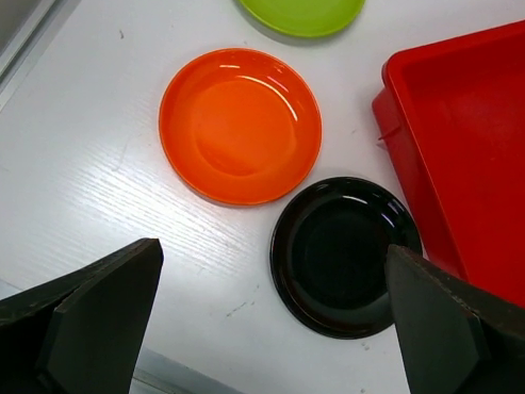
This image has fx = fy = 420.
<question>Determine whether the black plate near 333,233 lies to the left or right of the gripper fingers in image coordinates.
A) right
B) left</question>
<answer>A)</answer>
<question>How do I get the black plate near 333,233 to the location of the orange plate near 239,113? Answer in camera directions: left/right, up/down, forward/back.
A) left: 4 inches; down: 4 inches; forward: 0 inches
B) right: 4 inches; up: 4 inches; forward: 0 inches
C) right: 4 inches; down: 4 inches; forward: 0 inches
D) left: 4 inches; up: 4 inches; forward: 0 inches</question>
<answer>D)</answer>
